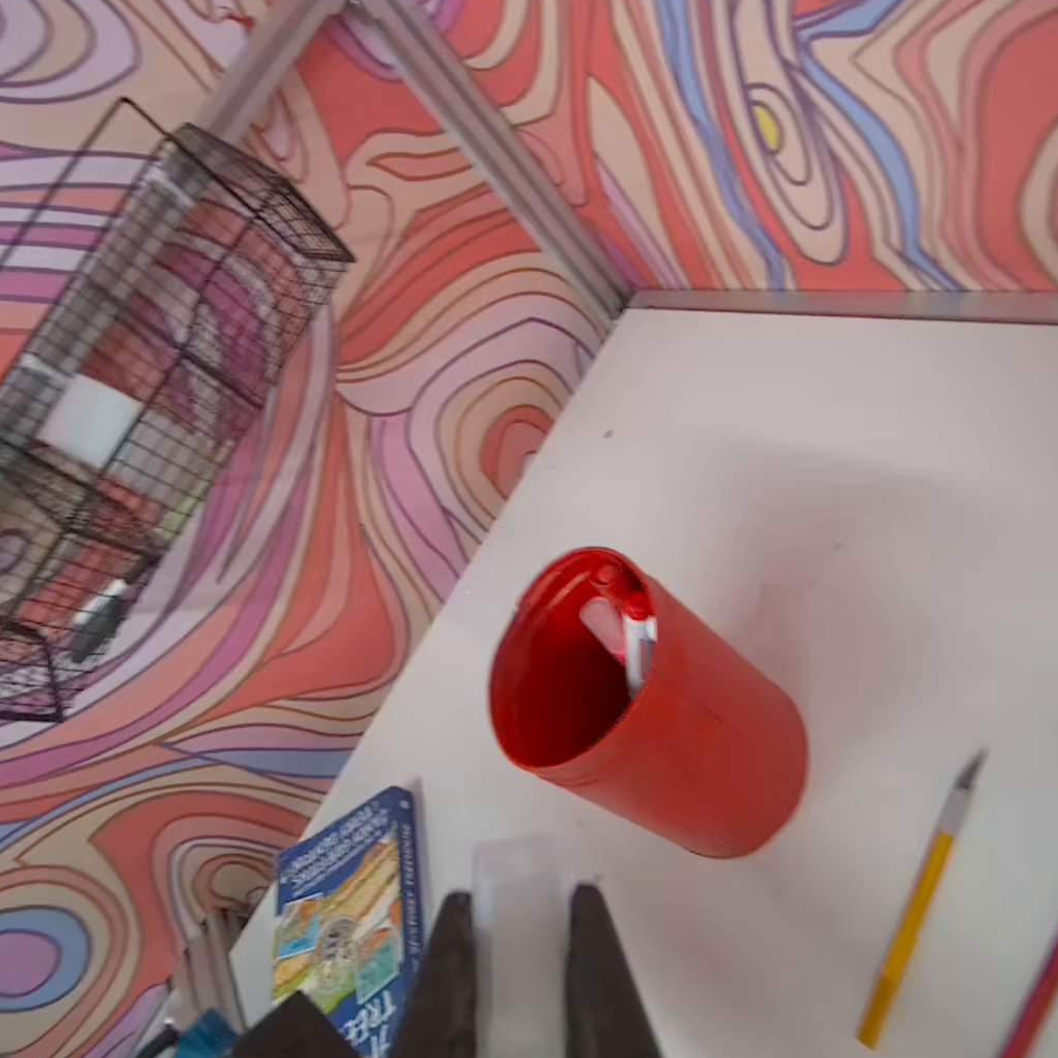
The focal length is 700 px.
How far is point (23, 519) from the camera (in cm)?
51.5
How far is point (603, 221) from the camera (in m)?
0.70
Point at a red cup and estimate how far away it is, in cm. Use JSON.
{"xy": [685, 757], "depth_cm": 31.5}
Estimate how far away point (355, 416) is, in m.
0.67
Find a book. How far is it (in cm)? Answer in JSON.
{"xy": [352, 917], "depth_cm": 52.8}
